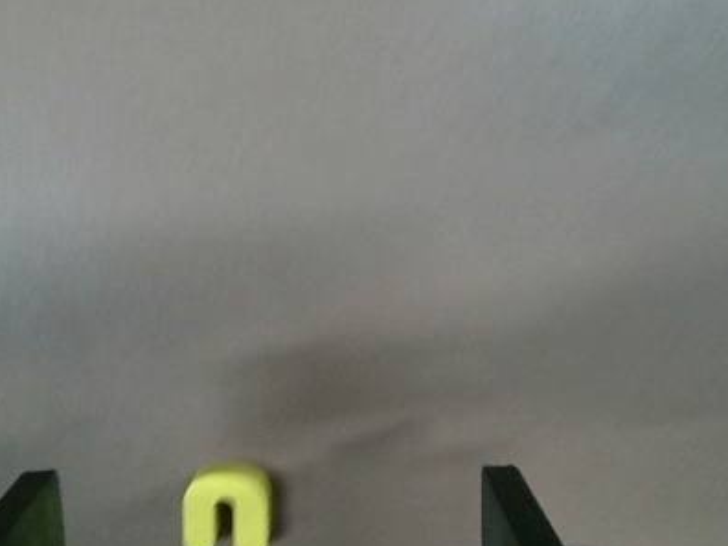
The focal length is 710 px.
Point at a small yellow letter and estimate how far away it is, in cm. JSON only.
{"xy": [239, 484], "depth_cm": 19.6}
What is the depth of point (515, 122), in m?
0.187
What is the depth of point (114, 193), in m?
0.196
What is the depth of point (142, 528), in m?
0.205
